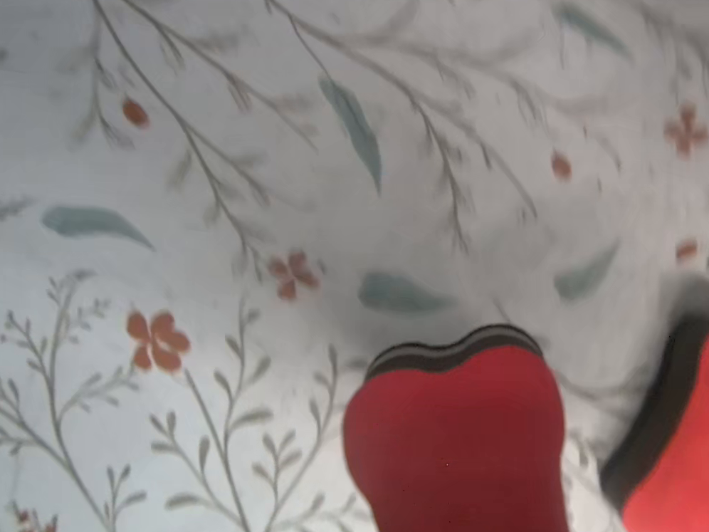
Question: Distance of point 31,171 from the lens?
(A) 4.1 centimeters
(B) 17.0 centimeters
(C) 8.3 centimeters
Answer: B

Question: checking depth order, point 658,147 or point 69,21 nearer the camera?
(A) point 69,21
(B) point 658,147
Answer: B

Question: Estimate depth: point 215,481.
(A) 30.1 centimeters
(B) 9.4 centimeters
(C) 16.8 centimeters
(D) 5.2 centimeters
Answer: C

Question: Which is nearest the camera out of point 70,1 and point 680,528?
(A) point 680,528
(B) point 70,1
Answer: A

